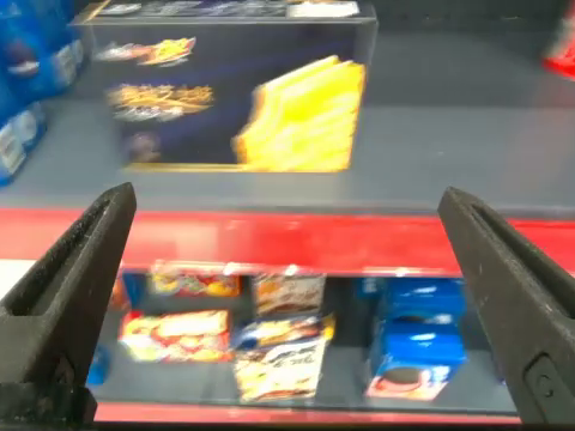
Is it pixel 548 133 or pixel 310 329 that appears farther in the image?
pixel 310 329

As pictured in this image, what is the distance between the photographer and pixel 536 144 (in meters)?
0.32

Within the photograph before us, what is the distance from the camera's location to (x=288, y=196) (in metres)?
0.26

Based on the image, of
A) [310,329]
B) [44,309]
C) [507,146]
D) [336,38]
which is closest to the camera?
[44,309]

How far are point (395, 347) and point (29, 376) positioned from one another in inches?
20.10

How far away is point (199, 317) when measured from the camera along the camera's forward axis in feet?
1.84

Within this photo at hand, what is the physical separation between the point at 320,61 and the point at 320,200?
86 mm

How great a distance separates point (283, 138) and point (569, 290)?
0.20m

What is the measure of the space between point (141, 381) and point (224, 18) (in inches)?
20.74

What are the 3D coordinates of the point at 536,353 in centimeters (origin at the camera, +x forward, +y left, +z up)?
(8.3, -5.1, -2.8)

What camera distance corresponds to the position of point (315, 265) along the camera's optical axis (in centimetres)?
26.7

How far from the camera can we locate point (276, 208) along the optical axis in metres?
0.26

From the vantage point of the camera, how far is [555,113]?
1.147 ft

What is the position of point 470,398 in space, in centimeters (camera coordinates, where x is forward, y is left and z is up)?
(60.7, -27.5, -27.6)

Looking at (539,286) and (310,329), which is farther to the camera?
(310,329)

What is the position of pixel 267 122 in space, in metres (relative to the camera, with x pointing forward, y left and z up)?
(0.256, 0.013, 0.061)

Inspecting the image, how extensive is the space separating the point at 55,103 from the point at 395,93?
0.30 metres

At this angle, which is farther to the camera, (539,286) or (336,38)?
(336,38)

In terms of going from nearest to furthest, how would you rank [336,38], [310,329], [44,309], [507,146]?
[44,309]
[336,38]
[507,146]
[310,329]

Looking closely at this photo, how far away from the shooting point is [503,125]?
0.33 meters

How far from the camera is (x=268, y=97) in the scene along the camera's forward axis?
243mm

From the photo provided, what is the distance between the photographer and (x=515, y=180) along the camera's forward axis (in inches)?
11.19

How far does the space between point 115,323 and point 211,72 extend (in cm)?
51.3
